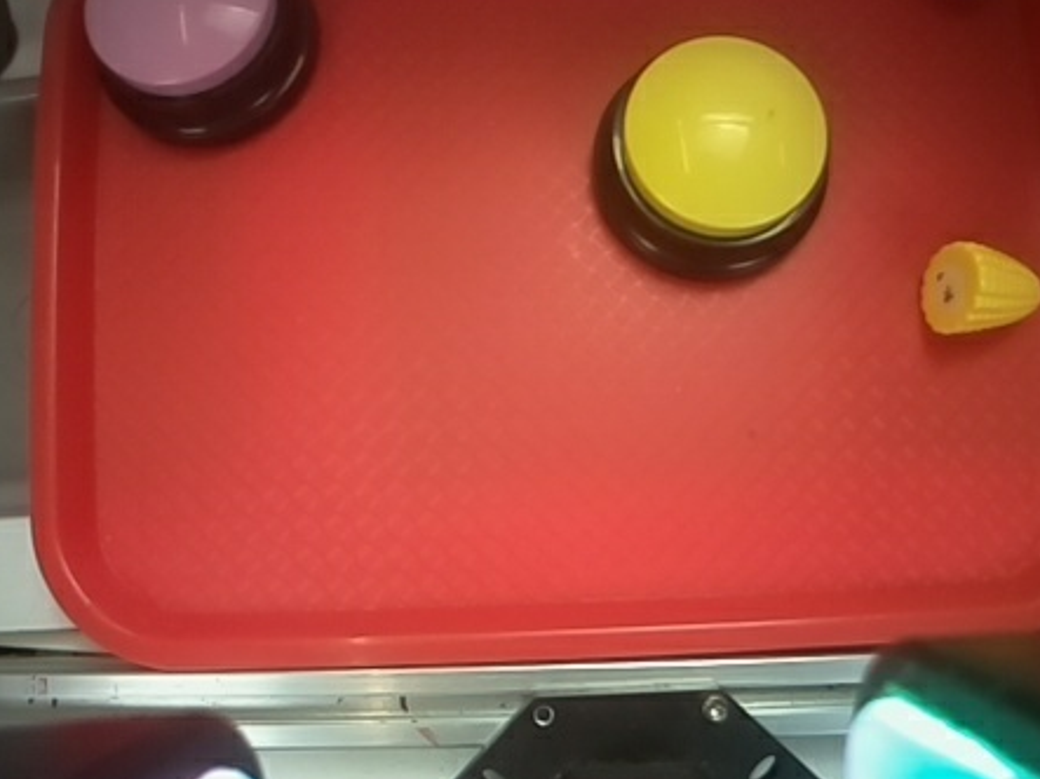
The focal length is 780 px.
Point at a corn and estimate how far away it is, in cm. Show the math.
Pixel: (977, 289)
Endpoints: (982, 245), (982, 332)
Size in pixels = 332 - 245 = 87 px
Actual size ≈ 3.2 cm
Depth = focal length · actual size / size in pixels = 780 · 3.2 / 87 = 28.7 cm
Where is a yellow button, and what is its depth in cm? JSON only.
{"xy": [721, 141], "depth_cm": 25.4}
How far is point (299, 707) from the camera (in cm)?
27.8
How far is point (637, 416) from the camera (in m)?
0.290
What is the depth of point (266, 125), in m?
0.287
